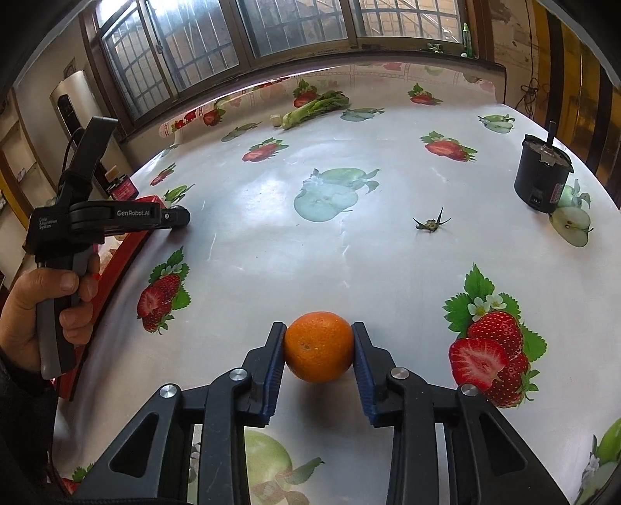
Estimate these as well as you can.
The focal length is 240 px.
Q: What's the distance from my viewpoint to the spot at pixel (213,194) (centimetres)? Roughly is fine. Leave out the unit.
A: 28
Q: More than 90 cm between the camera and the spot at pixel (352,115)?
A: No
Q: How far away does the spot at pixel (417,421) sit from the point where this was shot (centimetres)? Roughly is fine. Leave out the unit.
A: 5
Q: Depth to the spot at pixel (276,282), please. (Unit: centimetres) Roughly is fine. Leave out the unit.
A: 17
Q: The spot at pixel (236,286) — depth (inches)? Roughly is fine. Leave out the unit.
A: 7
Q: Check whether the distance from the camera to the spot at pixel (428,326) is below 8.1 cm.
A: No
